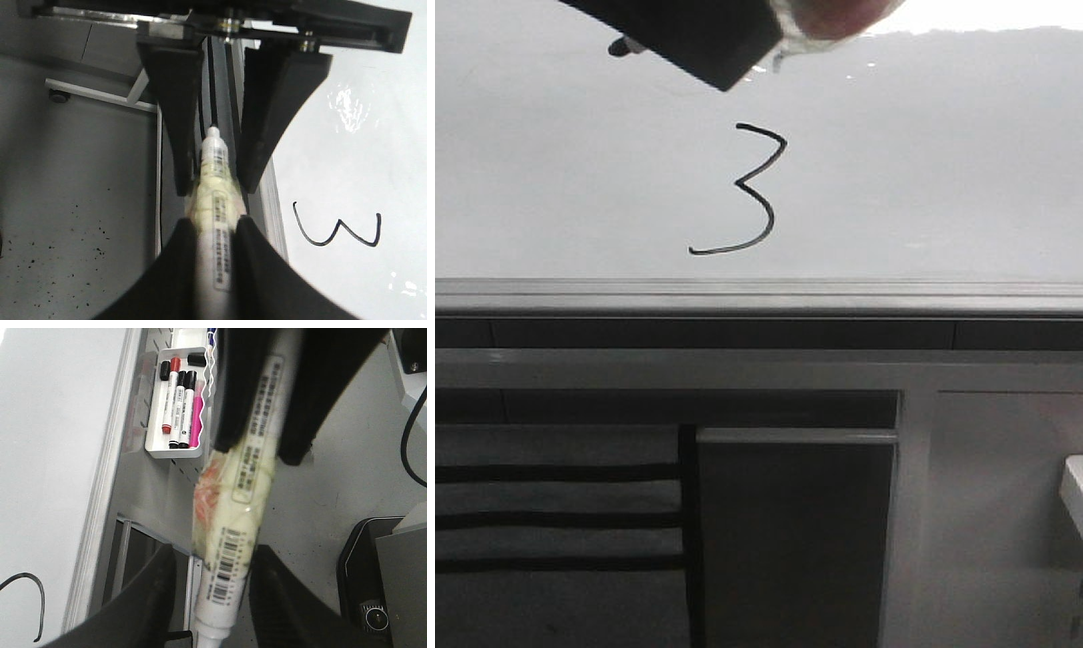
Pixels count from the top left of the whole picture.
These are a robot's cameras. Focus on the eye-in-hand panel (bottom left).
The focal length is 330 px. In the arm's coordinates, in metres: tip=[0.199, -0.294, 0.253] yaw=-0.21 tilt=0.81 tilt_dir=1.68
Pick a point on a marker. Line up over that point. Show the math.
Marker: at (198, 413)
Going straight down, the gripper lands at: (212, 568)
Gap right in the picture: about -0.112 m
Gap up in the picture: about 0.266 m
Picture right, in the arm's axes = (cos(yaw), sin(yaw)) = (cos(-0.21), sin(-0.21)) = (0.978, -0.208)
Picture up, in the arm's axes = (-sin(yaw), cos(yaw)) = (0.208, 0.978)
Move = gap right * picture right + gap up * picture up = -0.112 * (0.978, -0.208) + 0.266 * (0.208, 0.978) = (-0.054, 0.283) m
Goal = tip + move = (0.199, -0.294) + (-0.054, 0.283) = (0.145, -0.011) m
Distance to move = sqrt((-0.054)^2 + 0.283^2) = 0.288 m
Lined up before moving (within 0.02 m)? 0.288 >= 0.02, so no
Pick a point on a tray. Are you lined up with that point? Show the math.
Tray: at (177, 402)
Going straight down, the gripper lands at: (212, 568)
Gap right in the picture: about -0.146 m
Gap up in the picture: about 0.289 m
Picture right, in the arm's axes = (cos(yaw), sin(yaw)) = (cos(-0.21), sin(-0.21)) = (0.978, -0.208)
Picture up, in the arm's axes = (-sin(yaw), cos(yaw)) = (0.208, 0.978)
Move = gap right * picture right + gap up * picture up = -0.146 * (0.978, -0.208) + 0.289 * (0.208, 0.978) = (-0.083, 0.313) m
Goal = tip + move = (0.199, -0.294) + (-0.083, 0.313) = (0.116, 0.019) m
Distance to move = sqrt((-0.083)^2 + 0.313^2) = 0.324 m
Lined up (within 0.02 m)? 0.324 >= 0.02, so no
